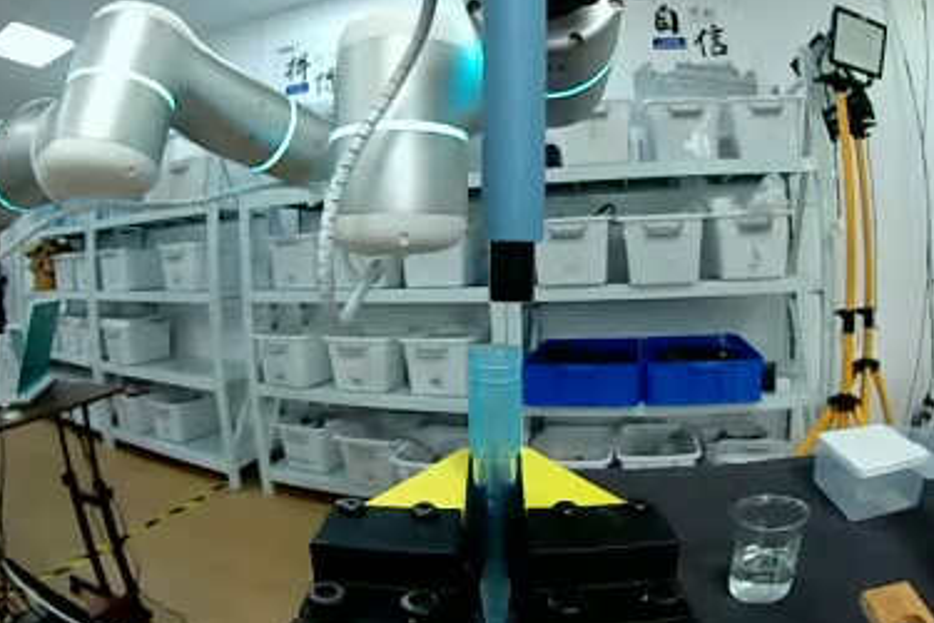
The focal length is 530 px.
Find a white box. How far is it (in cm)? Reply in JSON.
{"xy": [663, 240], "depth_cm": 166.9}
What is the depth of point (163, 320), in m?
2.693
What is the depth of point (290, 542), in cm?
172.2
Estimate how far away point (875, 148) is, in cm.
199.7
